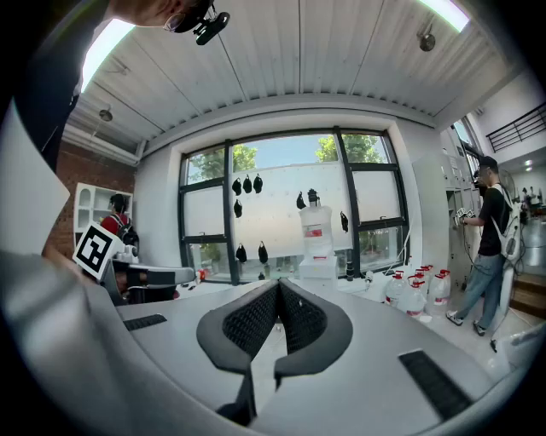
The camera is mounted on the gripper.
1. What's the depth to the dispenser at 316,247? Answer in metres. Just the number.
1.014
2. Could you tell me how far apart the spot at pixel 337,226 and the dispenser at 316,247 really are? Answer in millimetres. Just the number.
778
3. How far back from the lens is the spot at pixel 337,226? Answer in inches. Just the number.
63.8
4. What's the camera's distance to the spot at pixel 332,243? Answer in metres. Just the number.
1.023
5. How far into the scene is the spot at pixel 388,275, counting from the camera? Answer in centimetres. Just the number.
129.2
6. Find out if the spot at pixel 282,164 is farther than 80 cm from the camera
yes
